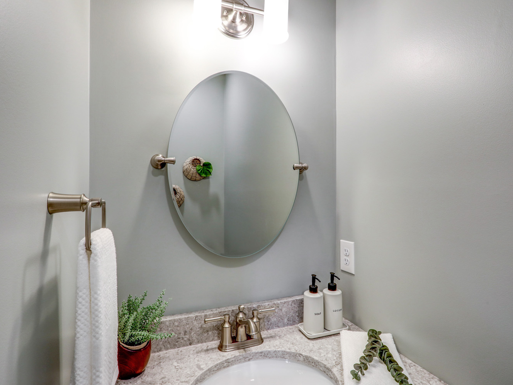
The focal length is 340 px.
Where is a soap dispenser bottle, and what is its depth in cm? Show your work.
Pixel: (313, 308)
Opposite edges: (313, 275), (313, 333)
Size in pixels = 333 - 275 = 58 px
True size ≈ 20.1 cm
Distance from the camera = focal length × true size / size in pixels = 340 × 20.1 / 58 = 117.8 cm
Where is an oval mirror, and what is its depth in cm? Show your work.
Pixel: (235, 163)
Opposite edges: (230, 71), (235, 257)
Size in pixels = √((235 - 230)² + (257 - 71)²) = 186 px
True size ≈ 65.0 cm
Distance from the camera = focal length × true size / size in pixels = 340 × 65.0 / 186 = 118.8 cm
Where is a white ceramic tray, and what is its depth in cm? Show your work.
Pixel: (321, 334)
Opposite edges: (302, 332), (349, 327)
Size in pixels = √((349 - 302)² + (332 - 327)²) = 47 px
True size ≈ 16.1 cm
Distance from the camera = focal length × true size / size in pixels = 340 × 16.1 / 47 = 116.5 cm
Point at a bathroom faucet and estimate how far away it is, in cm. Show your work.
Pixel: (243, 331)
Opposite edges: (219, 341), (274, 311)
Size in pixels = √((274 - 219)² + (341 - 311)²) = 63 px
True size ≈ 20.6 cm
Distance from the camera = focal length × true size / size in pixels = 340 × 20.6 / 63 = 111.2 cm
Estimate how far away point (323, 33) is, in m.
1.364
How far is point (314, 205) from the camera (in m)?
1.344
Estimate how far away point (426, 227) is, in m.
0.972
